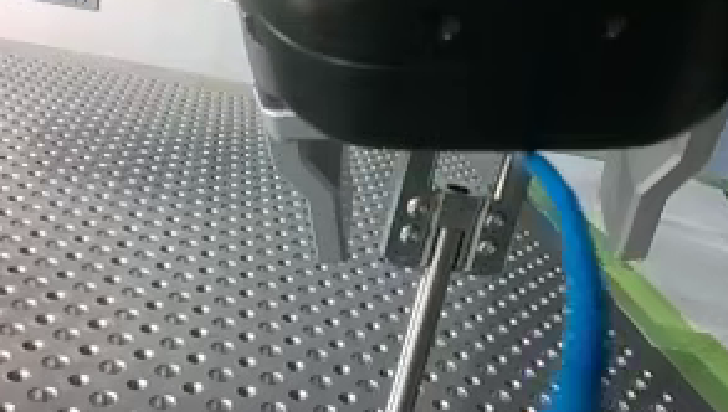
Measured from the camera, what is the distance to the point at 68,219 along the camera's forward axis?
409 mm

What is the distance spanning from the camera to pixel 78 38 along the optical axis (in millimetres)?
1183

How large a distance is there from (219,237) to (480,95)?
35.4cm

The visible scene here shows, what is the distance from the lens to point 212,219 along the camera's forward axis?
44.7 centimetres

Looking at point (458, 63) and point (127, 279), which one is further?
point (127, 279)

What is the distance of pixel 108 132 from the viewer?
55.4 centimetres

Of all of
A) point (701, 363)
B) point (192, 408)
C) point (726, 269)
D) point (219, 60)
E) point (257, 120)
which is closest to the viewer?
point (192, 408)

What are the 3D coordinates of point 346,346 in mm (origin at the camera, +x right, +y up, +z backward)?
(-8, -63, -341)

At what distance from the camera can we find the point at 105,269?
366 mm

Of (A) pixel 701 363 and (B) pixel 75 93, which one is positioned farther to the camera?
(B) pixel 75 93

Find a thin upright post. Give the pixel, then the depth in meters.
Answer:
(408, 378), 0.192 meters

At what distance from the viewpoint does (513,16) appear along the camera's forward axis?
7.9 cm

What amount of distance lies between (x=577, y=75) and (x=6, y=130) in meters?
0.508

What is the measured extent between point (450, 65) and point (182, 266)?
318 millimetres

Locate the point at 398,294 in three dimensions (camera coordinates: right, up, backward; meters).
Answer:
(0.019, -0.048, -0.408)

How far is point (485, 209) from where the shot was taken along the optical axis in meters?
0.177

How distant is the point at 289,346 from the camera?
0.332m

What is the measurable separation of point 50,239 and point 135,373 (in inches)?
4.80
